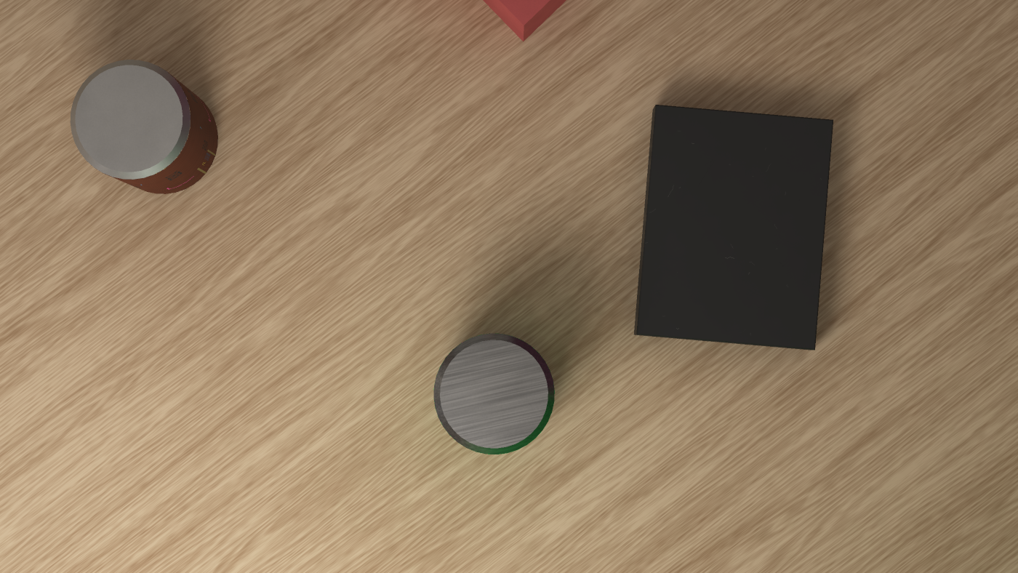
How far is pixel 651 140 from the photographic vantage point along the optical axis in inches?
46.26

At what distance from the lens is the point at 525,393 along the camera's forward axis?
107.1 cm

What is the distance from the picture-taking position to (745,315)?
45.51 inches

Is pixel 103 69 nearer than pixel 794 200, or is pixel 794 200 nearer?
pixel 103 69

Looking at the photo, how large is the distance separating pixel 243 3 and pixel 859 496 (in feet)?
1.744

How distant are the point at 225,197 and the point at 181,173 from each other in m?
0.065

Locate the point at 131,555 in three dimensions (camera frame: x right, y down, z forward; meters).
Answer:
(-0.252, 0.180, 1.177)

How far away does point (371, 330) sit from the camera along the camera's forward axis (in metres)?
1.182

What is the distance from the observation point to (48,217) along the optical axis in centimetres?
118.5

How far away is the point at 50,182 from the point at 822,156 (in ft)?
1.696

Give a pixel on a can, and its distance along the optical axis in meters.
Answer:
(494,393), 1.071 meters

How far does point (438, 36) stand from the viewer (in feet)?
3.902

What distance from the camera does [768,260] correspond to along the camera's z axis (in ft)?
3.797

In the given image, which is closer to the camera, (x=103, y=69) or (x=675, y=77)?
(x=103, y=69)

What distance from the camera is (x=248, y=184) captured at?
1.186 m

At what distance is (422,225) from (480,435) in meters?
0.180

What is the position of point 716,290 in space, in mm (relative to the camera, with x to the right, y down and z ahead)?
(137, 3, 1157)
